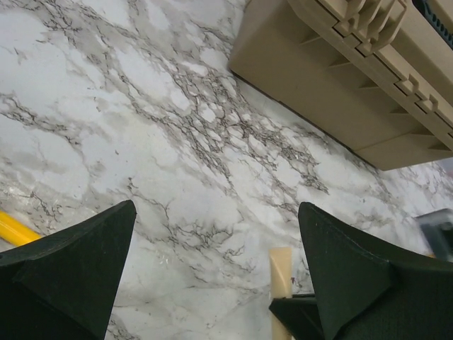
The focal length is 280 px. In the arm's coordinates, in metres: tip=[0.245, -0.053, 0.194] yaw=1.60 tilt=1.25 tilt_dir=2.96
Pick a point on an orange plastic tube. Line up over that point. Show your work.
Orange plastic tube: at (13, 231)
Going straight down, the gripper lands at: (132, 237)
Error right in the image ≈ -0.104 m
Error up in the image ≈ -0.002 m
Image right, in the arm's axes = (cos(yaw), sin(yaw)) = (cos(1.60), sin(1.60)) = (-0.029, 1.000)
Image up, in the arm's axes = (-sin(yaw), cos(yaw)) = (-1.000, -0.029)
Move = error right * image right + error up * image up = -0.104 * (-0.029, 1.000) + (-0.002) * (-1.000, -0.029) = (0.005, -0.104) m
Target = tip + move = (0.245, -0.053) + (0.005, -0.104) = (0.250, -0.157) m
Length of the move = sqrt(0.005^2 + (-0.104)^2) = 0.104 m
Lined up before moving (within 0.02 m)? 0.104 >= 0.02, so no
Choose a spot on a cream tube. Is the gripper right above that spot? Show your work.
Cream tube: at (279, 255)
Going straight down, the gripper lands at: (132, 237)
Error right in the image ≈ 0.131 m
Error up in the image ≈ -0.020 m
Image right, in the arm's axes = (cos(yaw), sin(yaw)) = (cos(1.60), sin(1.60)) = (-0.029, 1.000)
Image up, in the arm's axes = (-sin(yaw), cos(yaw)) = (-1.000, -0.029)
Move = error right * image right + error up * image up = 0.131 * (-0.029, 1.000) + (-0.020) * (-1.000, -0.029) = (0.016, 0.132) m
Target = tip + move = (0.245, -0.053) + (0.016, 0.132) = (0.261, 0.079) m
Length of the move = sqrt(0.016^2 + 0.132^2) = 0.133 m
Lined up (within 0.02 m)? 0.133 >= 0.02, so no
